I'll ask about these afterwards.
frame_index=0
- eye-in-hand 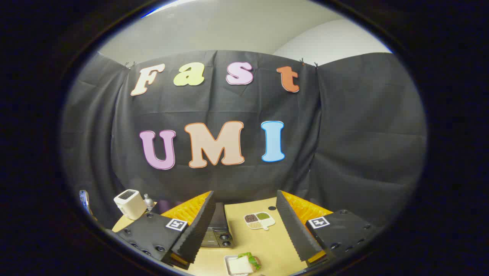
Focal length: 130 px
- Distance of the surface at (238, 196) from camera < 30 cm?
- No
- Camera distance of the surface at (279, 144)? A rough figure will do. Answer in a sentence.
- I'd estimate 86 cm.
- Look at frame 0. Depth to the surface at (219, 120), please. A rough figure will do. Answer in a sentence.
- It's about 75 cm away.
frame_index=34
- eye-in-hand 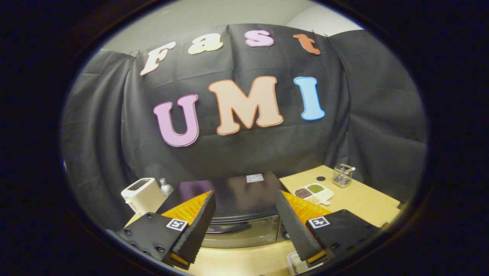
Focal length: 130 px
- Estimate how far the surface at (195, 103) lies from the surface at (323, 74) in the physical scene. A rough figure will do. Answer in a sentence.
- I get 86 cm.
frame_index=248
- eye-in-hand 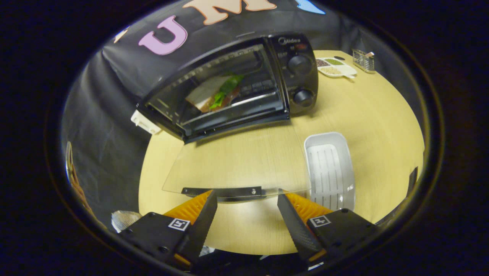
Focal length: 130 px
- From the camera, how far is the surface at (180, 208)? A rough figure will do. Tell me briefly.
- 9 cm, roughly.
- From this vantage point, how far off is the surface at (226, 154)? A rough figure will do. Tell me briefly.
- About 26 cm.
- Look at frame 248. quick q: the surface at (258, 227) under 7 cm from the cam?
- No
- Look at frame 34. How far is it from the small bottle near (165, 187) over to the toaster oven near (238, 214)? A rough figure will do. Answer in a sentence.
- The distance is about 47 cm.
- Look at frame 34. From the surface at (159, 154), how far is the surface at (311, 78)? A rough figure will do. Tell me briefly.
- Close to 108 cm.
